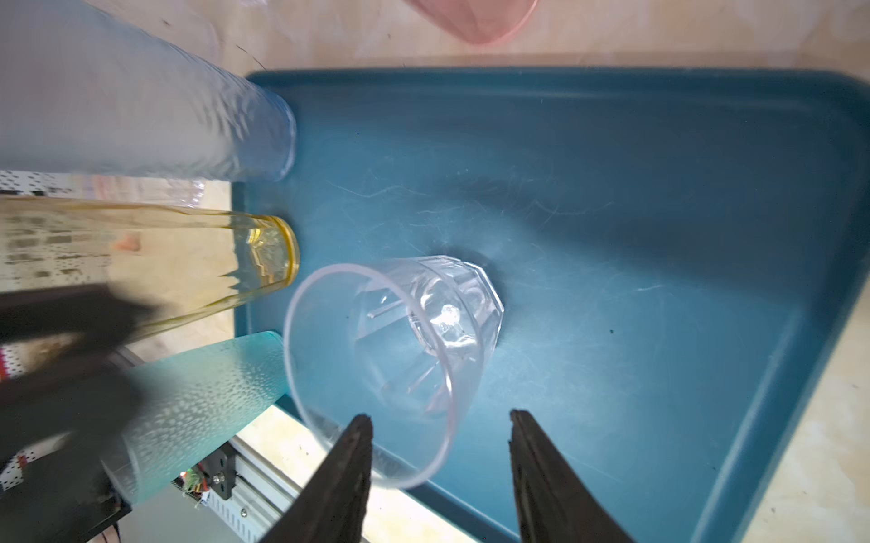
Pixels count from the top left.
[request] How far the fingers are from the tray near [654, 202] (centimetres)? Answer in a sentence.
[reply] The distance from the fingertips to the tray is 13.9 centimetres.
